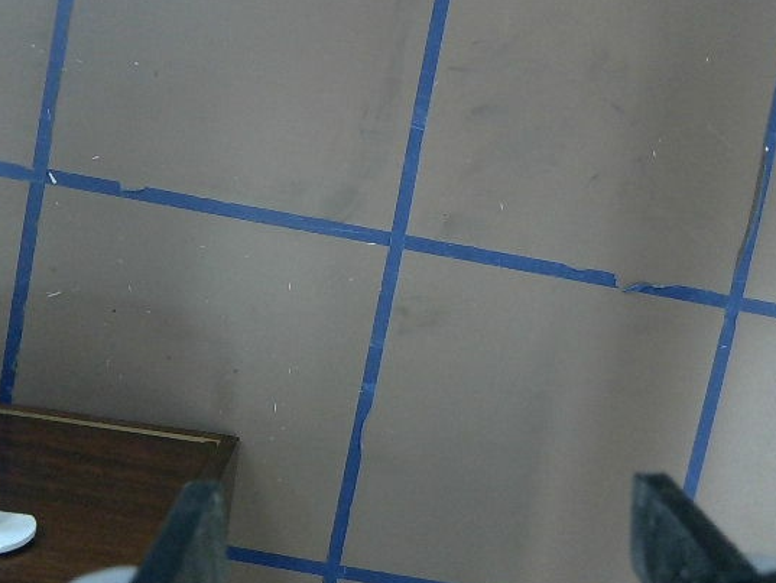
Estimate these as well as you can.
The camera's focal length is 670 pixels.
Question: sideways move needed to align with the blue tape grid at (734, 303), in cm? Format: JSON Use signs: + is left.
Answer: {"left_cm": -23.6}

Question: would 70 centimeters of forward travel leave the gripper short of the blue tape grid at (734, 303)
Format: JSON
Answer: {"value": false}

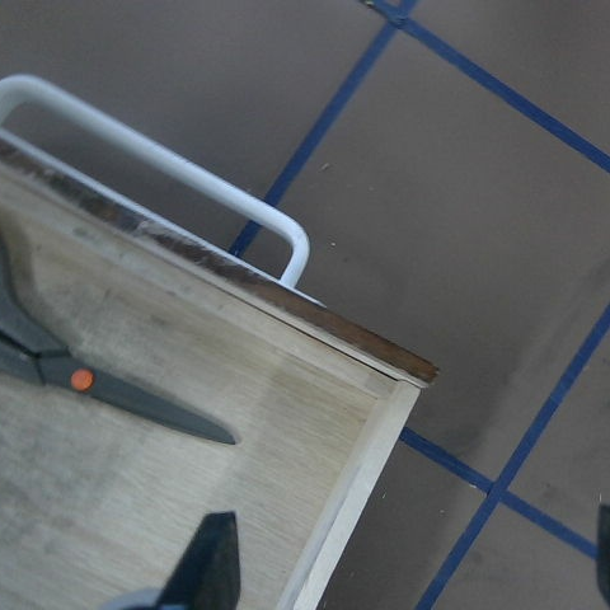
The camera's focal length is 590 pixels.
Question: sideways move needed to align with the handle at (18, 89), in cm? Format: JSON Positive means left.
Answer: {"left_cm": 17.3}

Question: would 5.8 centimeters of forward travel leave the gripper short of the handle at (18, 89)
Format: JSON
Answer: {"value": true}

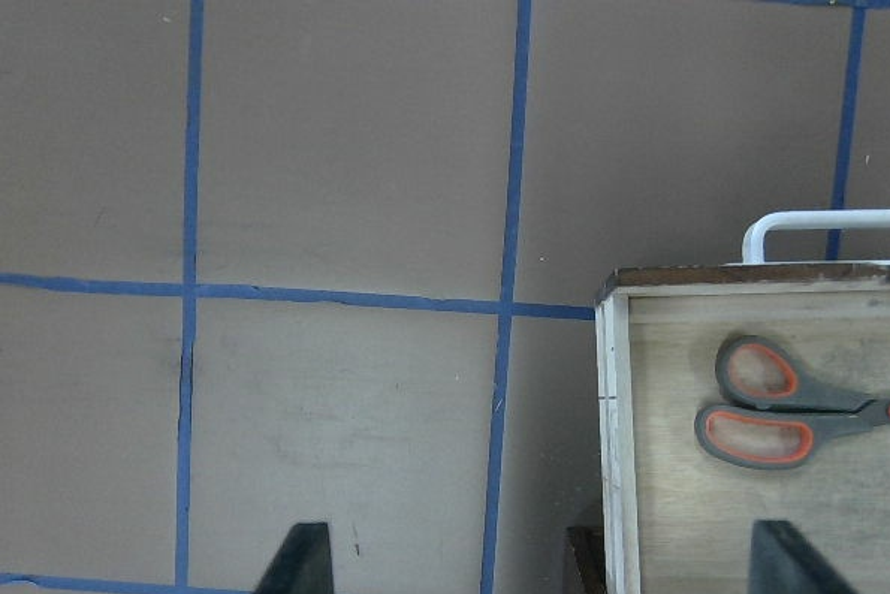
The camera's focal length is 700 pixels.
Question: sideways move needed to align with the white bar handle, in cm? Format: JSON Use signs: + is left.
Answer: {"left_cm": -16.1}

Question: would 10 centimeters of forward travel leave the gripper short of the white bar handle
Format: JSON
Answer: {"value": true}

